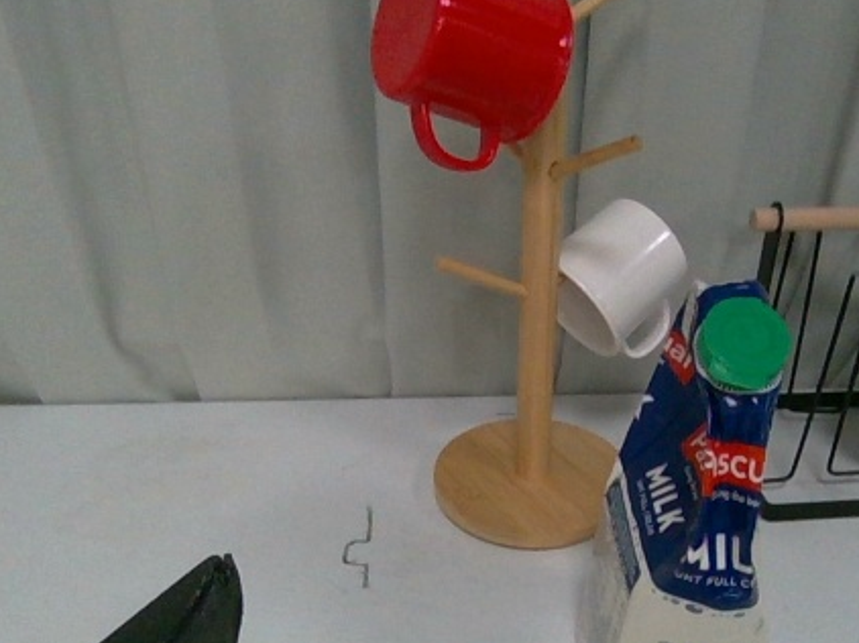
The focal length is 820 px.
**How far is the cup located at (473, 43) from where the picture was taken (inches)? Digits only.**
13.1

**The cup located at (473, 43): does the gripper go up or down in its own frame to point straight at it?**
up

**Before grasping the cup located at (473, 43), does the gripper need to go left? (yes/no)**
Yes

